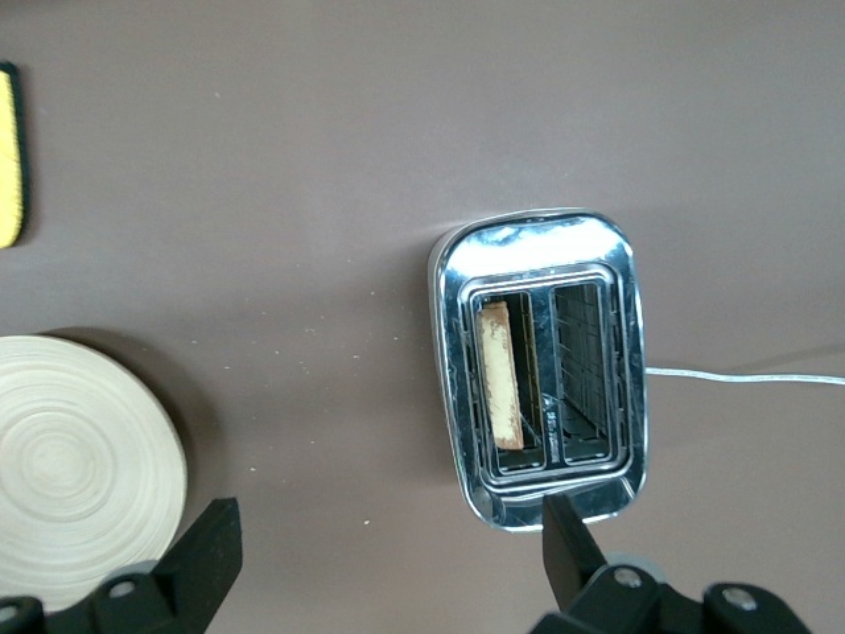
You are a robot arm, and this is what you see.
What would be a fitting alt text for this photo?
A robot gripper's view of a shiny toaster holding one slice of bread, with a round pale object and part of a yellow and dark item to the left.

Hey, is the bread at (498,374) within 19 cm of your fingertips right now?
nope

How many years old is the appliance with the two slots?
The photo can't show how old it is.

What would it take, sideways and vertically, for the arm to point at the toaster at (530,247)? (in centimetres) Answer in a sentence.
The sideways and vertical offset from the gripper's axis to the toaster at (530,247) is 8.9 cm to the right and 8.7 cm up.

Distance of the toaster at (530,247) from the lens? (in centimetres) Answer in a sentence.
Looking through the camera, the toaster at (530,247) is about 37.1 cm away.

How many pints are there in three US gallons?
There are 24 pints in three US gallons.

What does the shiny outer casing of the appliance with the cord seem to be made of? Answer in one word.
Metal

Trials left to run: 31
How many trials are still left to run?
31 trials

